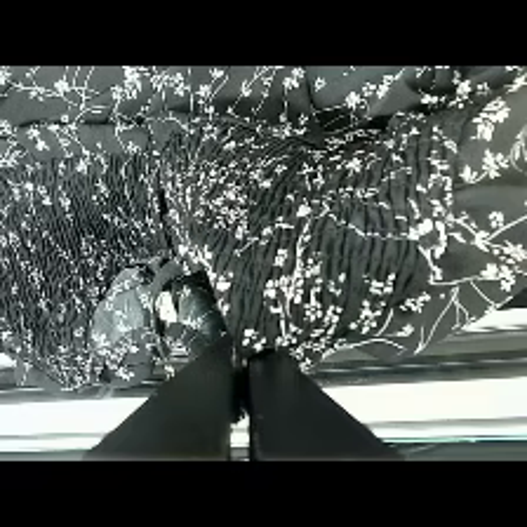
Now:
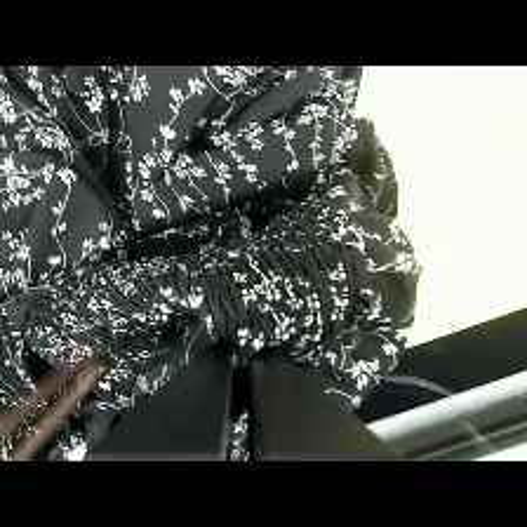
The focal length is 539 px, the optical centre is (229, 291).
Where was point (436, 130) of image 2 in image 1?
out of view
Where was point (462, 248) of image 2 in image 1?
out of view
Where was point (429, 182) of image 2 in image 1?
out of view
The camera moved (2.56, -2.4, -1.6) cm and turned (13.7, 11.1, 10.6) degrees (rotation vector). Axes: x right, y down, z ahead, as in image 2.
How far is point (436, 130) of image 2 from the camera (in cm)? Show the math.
In image 1: out of view, so can't triangulate
Depth ≈ 32.2 cm
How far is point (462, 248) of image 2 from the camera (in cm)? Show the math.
In image 1: out of view, so can't triangulate
Depth ≈ 32.9 cm
